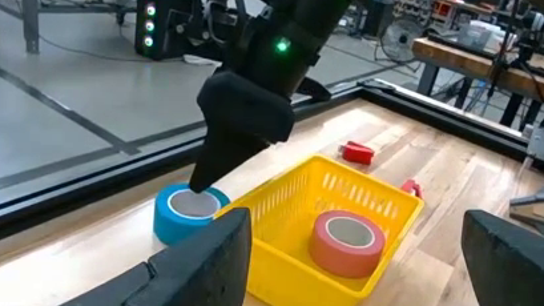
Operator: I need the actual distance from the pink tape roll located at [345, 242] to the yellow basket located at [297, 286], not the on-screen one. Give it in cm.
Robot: About 9.6 cm
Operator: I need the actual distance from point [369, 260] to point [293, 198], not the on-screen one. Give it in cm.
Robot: About 8.8 cm
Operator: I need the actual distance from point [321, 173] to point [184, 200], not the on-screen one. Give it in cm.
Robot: About 12.3 cm
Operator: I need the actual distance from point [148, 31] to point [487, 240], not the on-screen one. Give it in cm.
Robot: About 354.8 cm
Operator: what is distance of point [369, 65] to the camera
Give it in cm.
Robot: About 380.8 cm
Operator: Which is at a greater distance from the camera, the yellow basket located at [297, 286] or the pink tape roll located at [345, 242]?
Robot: The pink tape roll
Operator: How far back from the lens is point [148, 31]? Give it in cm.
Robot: About 337.4 cm
